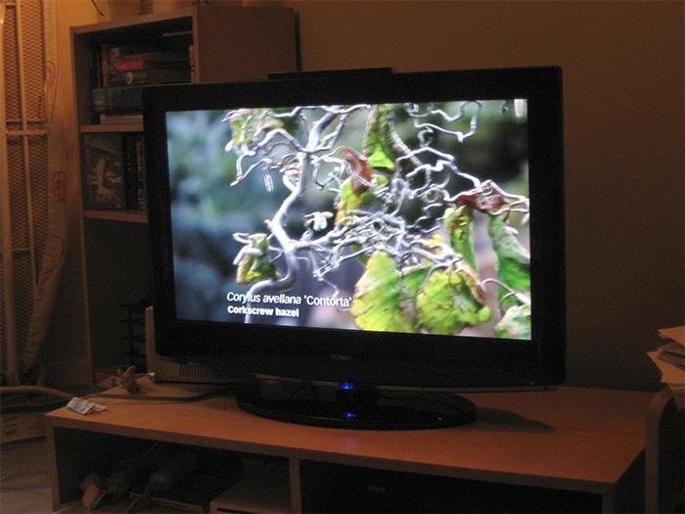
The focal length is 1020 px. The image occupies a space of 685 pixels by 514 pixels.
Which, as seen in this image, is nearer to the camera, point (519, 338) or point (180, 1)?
point (519, 338)

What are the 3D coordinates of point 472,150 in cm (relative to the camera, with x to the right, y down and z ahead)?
(26, -21, 203)

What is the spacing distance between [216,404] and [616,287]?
960mm

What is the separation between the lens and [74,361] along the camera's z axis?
3703mm

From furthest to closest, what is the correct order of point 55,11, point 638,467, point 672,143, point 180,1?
point 55,11 → point 180,1 → point 672,143 → point 638,467

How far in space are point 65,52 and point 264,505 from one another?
212 centimetres

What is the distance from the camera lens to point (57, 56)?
3477 mm

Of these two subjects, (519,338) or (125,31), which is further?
(125,31)

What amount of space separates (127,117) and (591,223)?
1.37 m

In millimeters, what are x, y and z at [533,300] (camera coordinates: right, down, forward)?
(376, 85, 2000)

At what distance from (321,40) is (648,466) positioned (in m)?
1.53

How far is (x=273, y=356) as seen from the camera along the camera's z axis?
88.7 inches

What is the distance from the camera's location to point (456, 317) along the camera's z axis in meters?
2.07

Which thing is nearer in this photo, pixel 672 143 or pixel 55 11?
pixel 672 143

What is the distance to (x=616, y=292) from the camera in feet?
7.77

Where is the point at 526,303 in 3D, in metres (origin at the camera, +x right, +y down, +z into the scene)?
(0.36, 0.09, 2.01)

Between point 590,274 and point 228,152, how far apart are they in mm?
893

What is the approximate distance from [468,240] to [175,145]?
2.39 ft

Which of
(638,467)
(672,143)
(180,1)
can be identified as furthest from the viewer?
(180,1)

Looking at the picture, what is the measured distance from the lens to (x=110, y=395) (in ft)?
7.89

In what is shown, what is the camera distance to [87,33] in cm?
304

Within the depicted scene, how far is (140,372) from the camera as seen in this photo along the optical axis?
9.87 ft

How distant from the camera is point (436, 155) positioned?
205 cm
